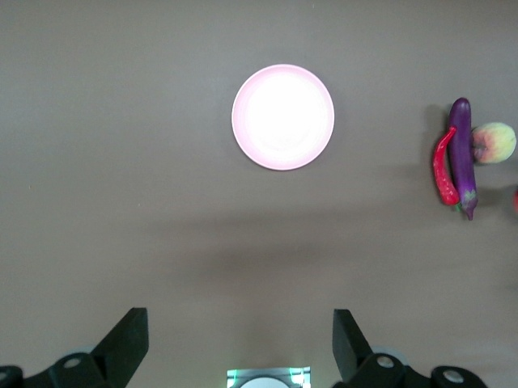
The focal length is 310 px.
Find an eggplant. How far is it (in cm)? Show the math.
Location: (461, 143)
Edge pixels: (457, 100), (466, 214)
Apparent span = sqrt((466 - 457)^2 + (214 - 100)^2) = 114 px
Actual span: about 23.1 cm
Depth = focal length * actual span / apparent span = 310 * 23.1 / 114 = 62.8 cm
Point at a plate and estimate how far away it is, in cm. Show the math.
Location: (283, 112)
Edge pixels: (246, 154), (320, 80)
Apparent span = sqrt((320 - 246)^2 + (154 - 80)^2) = 105 px
Actual span: about 19.9 cm
Depth = focal length * actual span / apparent span = 310 * 19.9 / 105 = 58.8 cm
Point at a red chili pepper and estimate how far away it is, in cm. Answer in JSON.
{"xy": [448, 193], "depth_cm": 63.6}
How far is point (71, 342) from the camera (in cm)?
70.1
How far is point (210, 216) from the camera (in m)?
0.657
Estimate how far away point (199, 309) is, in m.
0.695
